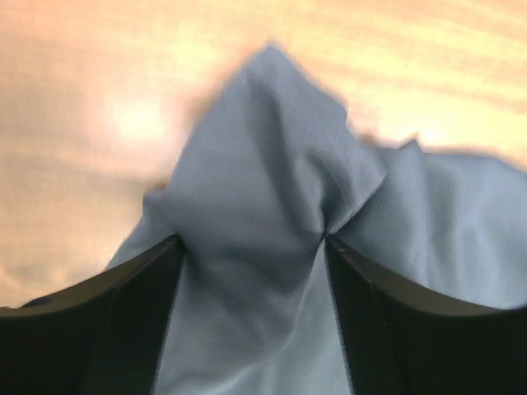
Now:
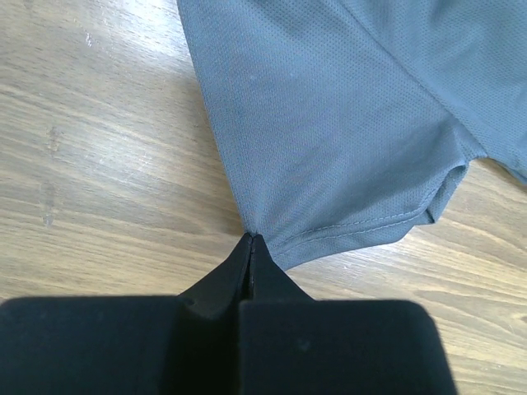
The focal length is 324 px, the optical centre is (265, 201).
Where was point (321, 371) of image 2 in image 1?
on the gripper
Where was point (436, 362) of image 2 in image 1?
on the gripper
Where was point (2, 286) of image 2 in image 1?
out of view
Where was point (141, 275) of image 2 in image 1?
out of view
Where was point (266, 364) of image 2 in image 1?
on the gripper
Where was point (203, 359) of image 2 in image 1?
on the gripper
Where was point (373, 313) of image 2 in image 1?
on the gripper
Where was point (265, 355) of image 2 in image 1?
on the gripper
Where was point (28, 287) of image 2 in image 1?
out of view
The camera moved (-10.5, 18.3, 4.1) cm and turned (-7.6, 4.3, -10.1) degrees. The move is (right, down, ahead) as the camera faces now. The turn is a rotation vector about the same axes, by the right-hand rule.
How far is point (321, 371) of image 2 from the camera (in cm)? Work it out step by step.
In image 1: it moves with the camera, so can't triangulate
Estimated depth ≈ 2.9 cm
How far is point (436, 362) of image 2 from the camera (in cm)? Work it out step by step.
In image 1: it moves with the camera, so can't triangulate
Estimated depth ≈ 3.0 cm
